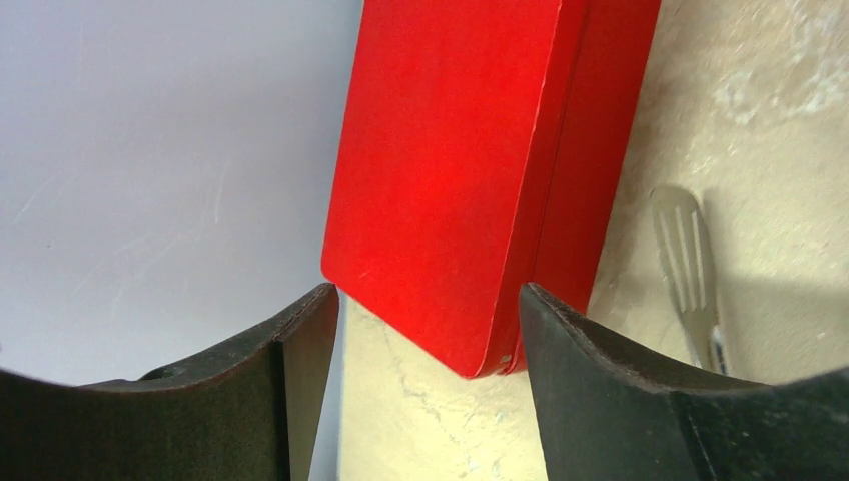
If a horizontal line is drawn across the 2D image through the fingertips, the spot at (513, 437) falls below it.
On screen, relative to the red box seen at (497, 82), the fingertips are lower.
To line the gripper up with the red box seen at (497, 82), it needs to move 33mm right.
